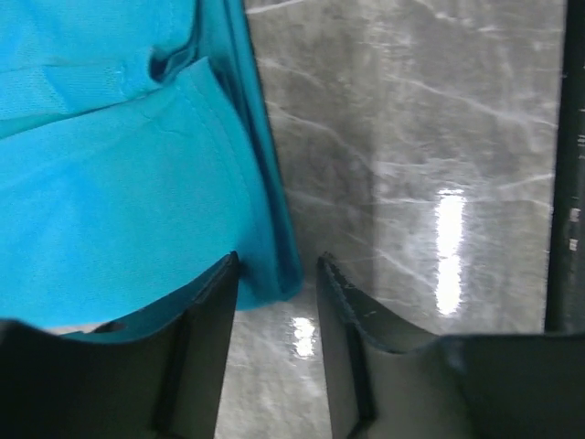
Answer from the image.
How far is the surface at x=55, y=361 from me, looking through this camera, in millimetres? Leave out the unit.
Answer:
38
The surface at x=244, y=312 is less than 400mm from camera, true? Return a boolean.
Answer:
true
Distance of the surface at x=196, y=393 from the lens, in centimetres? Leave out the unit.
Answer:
7.8
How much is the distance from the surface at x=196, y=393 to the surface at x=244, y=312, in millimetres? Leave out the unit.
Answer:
86
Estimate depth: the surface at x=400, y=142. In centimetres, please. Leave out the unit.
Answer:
13.8
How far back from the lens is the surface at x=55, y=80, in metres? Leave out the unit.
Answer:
0.150
